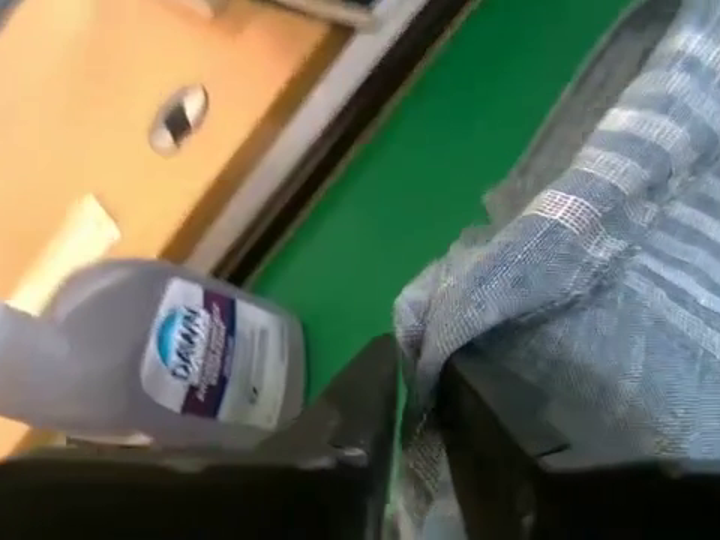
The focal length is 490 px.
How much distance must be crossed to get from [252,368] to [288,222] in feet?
0.431

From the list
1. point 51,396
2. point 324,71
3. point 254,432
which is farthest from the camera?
point 324,71

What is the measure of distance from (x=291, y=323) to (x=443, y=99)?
0.183 metres

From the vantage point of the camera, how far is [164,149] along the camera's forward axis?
439 millimetres

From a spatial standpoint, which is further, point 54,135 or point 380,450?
point 54,135

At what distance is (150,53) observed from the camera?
0.515 meters

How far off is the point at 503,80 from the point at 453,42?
56mm

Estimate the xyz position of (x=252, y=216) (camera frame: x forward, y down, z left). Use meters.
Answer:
(0.364, -0.040, 0.080)

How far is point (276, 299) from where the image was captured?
341mm

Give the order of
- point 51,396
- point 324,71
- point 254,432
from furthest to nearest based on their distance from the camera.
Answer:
point 324,71 → point 254,432 → point 51,396

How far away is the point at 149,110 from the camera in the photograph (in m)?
0.476

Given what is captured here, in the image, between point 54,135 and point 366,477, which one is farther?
point 54,135

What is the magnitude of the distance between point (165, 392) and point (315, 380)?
0.357 ft

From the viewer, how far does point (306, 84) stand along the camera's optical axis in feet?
1.273

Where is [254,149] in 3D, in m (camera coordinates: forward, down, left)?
(0.391, -0.097, 0.085)

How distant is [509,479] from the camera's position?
6.4 cm

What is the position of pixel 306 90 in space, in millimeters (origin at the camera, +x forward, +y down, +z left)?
(389, -143, 43)

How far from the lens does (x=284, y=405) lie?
27.8cm

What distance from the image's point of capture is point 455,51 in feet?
1.128

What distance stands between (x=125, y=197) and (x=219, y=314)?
0.851 ft

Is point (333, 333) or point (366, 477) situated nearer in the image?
point (366, 477)

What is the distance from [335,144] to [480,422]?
301 mm

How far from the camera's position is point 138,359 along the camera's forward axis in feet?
0.672
